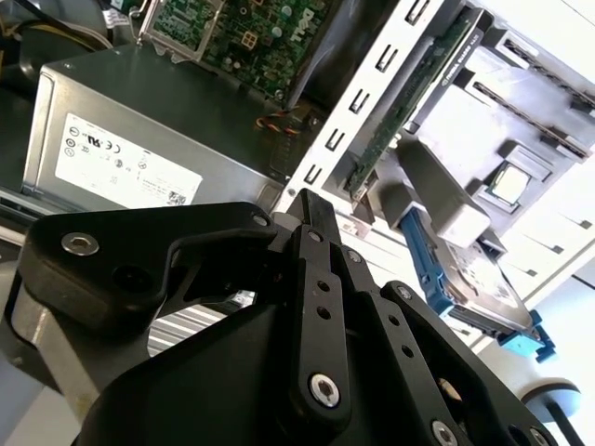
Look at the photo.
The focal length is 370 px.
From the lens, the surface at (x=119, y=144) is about 20.5 cm away.
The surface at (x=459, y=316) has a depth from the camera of 27.6 cm.
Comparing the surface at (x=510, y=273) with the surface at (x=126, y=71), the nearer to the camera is the surface at (x=126, y=71).
